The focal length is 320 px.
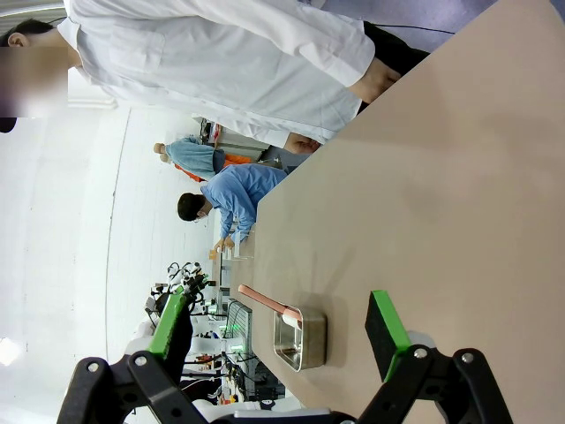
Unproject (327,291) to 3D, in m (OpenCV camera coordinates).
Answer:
(0.087, 0.143, 0.613)

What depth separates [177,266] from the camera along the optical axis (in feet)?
12.97

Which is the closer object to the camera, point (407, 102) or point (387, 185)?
point (407, 102)

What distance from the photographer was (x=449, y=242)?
0.33m

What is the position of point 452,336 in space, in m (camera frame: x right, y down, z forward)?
(0.186, 0.132, 0.304)

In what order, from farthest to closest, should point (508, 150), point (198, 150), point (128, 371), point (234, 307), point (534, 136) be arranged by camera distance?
point (198, 150), point (234, 307), point (508, 150), point (534, 136), point (128, 371)

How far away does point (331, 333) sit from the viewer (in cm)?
57.9

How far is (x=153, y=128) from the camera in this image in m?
4.08

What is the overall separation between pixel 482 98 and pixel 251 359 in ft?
7.11

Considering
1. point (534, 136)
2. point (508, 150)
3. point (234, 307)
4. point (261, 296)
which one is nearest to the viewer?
point (534, 136)

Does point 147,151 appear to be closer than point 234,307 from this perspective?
No

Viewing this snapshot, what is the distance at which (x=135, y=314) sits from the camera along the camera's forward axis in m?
3.66

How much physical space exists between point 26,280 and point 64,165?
160.3 cm

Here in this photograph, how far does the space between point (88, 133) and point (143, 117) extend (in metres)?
0.81

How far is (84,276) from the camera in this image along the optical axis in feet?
11.38

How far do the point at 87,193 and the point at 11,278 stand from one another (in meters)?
1.60

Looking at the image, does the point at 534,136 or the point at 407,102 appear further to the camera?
the point at 407,102

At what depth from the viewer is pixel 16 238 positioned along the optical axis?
3.15 m

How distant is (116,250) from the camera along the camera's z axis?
3689 mm

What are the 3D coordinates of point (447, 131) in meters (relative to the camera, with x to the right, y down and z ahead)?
(0.198, -0.105, 0.346)

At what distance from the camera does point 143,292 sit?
3745 mm

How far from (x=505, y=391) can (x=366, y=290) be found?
282mm

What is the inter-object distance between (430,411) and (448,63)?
0.43 m
